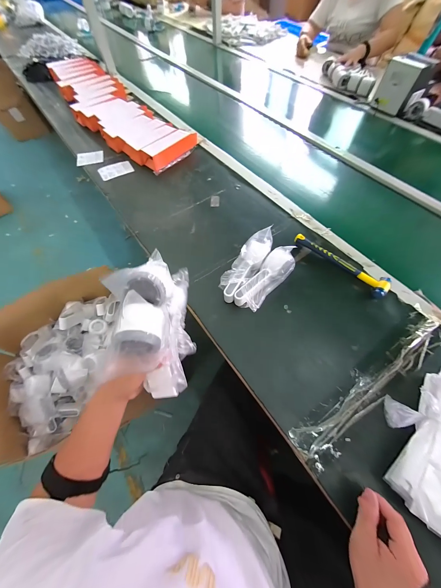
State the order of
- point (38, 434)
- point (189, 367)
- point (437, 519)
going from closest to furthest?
1. point (437, 519)
2. point (38, 434)
3. point (189, 367)

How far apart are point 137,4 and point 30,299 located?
2.471 m

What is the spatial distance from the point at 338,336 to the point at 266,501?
385mm

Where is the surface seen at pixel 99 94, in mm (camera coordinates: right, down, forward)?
(-513, -848, 923)

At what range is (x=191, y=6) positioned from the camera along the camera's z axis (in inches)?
62.14

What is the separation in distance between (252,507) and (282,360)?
0.299 m

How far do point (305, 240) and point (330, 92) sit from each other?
3.297ft

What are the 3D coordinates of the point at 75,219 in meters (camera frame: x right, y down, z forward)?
(-1.161, -0.595, 1.734)

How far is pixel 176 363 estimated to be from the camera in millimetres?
315

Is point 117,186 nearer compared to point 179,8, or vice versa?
point 117,186

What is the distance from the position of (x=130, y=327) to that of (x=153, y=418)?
3.316 feet

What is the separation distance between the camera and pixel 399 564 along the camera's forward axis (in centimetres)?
26.5

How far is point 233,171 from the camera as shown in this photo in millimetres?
742

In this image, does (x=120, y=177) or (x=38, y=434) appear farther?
(x=120, y=177)

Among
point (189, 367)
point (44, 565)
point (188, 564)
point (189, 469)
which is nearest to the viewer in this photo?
point (44, 565)

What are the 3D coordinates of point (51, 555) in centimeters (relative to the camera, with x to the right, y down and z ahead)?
(-15.7, 24.3, 20.2)

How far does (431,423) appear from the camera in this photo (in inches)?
13.51

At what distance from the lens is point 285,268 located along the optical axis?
0.494 m

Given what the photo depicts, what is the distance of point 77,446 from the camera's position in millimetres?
311

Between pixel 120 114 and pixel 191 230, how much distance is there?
23.99 inches

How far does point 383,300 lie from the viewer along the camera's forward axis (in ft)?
1.601

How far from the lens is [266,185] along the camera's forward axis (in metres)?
0.707

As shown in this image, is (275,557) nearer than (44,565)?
No
